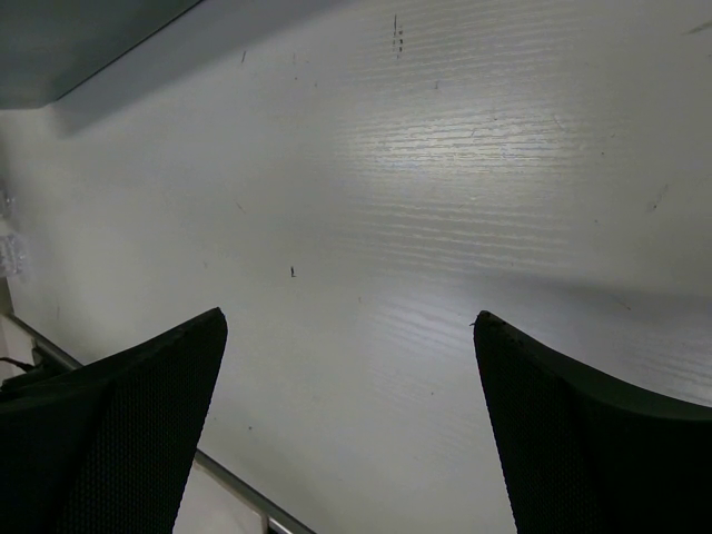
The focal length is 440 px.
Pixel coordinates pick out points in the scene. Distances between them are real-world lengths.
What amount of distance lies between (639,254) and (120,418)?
17.3 centimetres

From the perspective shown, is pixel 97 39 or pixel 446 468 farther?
pixel 97 39

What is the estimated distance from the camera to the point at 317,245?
269 millimetres

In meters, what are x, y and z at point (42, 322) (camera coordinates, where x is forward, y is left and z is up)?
(0.714, 0.535, -0.096)

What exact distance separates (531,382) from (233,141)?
26.6cm

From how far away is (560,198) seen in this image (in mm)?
177

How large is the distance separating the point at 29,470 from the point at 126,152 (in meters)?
0.409

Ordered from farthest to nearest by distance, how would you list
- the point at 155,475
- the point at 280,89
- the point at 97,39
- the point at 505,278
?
the point at 97,39 > the point at 280,89 > the point at 505,278 > the point at 155,475

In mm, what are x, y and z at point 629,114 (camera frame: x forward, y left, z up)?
(156, -95, 54)

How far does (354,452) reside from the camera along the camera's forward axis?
11.23 inches

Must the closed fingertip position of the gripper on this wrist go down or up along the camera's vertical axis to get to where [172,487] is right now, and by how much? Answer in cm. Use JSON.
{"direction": "down", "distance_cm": 3.7}

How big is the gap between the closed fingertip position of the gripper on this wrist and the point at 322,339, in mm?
140

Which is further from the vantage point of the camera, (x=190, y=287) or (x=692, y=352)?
(x=190, y=287)

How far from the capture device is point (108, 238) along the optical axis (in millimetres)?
472

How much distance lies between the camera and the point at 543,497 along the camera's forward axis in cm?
9.1

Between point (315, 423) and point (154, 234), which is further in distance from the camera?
point (154, 234)

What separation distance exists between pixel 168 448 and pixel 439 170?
0.521 feet

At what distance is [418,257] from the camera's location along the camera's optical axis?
8.86 inches

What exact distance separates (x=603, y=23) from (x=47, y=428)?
0.196 meters

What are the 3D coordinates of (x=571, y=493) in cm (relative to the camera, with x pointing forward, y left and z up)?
(7.8, -3.7, -4.2)

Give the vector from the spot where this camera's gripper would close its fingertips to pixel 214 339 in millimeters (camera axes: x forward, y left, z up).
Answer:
(-12, 42, -5)

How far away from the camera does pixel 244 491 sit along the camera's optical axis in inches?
15.05

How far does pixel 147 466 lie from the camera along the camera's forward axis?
0.315 ft

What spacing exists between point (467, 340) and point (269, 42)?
0.207m

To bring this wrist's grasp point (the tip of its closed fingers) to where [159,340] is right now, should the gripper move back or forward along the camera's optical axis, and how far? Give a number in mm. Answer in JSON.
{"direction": "back", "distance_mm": 38}

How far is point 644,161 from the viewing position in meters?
0.156

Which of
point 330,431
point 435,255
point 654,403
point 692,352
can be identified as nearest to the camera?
point 654,403
